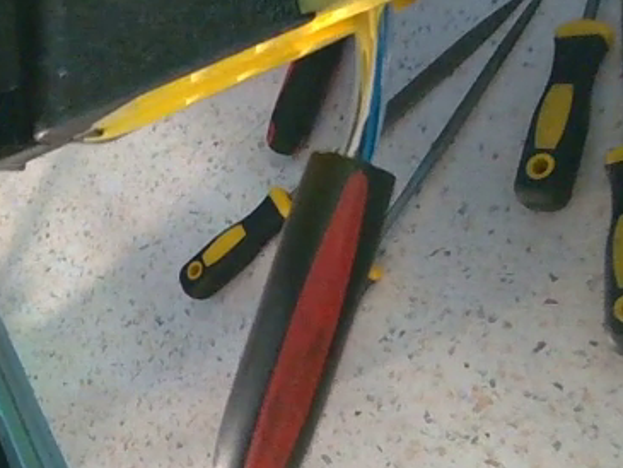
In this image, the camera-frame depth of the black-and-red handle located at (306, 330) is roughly 11 cm.
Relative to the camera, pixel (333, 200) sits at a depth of 11 cm.
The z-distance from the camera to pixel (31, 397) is 34 cm.
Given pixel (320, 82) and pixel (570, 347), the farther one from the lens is pixel (320, 82).
